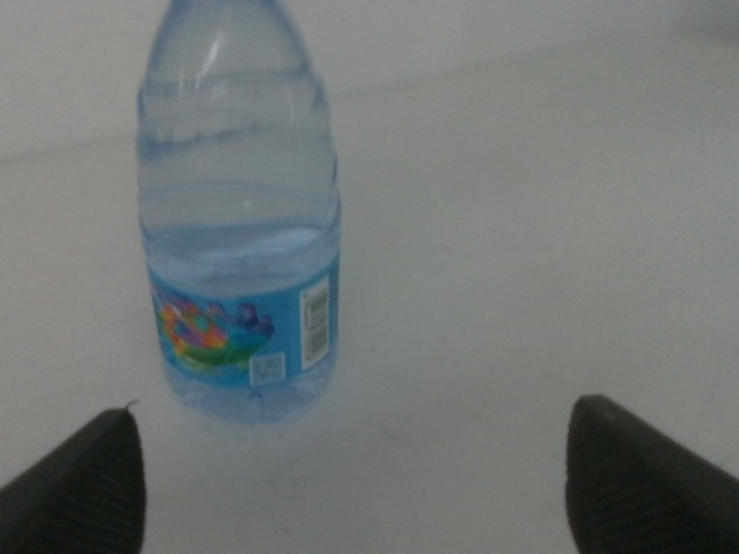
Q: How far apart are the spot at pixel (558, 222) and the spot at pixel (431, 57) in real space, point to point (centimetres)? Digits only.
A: 24.1
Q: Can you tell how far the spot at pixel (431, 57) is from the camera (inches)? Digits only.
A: 22.8
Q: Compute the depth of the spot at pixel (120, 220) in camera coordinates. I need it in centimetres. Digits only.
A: 37.5
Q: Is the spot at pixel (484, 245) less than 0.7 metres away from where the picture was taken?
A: yes
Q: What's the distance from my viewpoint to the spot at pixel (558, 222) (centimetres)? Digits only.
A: 39.7
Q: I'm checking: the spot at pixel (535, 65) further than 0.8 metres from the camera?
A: no
